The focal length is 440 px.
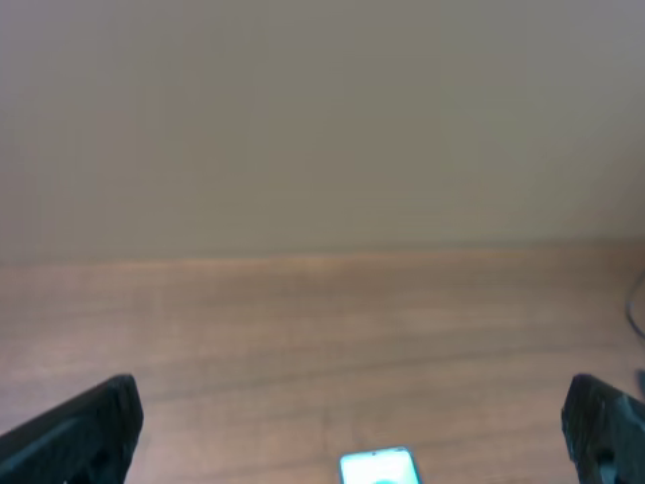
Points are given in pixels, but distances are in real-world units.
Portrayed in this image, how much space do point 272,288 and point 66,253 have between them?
287 mm

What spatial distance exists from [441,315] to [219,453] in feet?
1.040

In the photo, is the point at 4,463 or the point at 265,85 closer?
the point at 4,463

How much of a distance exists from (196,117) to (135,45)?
0.320ft

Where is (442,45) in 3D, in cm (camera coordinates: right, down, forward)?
(14.8, -24.2, 52.4)

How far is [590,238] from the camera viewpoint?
2.440 ft

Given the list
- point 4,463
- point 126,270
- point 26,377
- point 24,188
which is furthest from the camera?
point 126,270

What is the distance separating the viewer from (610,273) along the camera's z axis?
665mm

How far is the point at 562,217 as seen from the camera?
0.706 m

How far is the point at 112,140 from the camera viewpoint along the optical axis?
1.786ft

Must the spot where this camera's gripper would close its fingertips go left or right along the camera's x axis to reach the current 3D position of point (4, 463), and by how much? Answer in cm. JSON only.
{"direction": "left", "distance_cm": 5.0}

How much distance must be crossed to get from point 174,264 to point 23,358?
0.207 m

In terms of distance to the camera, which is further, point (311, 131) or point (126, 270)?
point (126, 270)

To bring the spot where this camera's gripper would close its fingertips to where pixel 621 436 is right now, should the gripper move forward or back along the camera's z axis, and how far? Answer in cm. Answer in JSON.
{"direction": "back", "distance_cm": 2.3}

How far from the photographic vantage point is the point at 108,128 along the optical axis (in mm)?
535

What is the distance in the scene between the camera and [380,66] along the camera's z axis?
0.531 meters

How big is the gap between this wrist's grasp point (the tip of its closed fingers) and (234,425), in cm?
38.0

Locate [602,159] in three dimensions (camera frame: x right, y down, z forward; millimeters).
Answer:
(441, -130, 649)

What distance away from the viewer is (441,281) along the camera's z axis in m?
0.631

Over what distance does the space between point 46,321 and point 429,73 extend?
21.84 inches

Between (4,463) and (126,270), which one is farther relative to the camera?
(126,270)

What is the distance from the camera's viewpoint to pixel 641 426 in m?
0.067

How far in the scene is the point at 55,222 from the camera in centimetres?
59.6

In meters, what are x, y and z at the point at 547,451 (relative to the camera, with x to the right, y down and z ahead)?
(0.225, 0.209, 0.415)

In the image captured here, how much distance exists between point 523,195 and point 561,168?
0.225ft

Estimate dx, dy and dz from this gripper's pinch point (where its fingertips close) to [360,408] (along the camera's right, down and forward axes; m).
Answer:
(0.034, 0.139, 0.357)

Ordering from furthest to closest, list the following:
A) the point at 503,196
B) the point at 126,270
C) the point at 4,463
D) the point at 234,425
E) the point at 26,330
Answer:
1. the point at 503,196
2. the point at 126,270
3. the point at 26,330
4. the point at 234,425
5. the point at 4,463
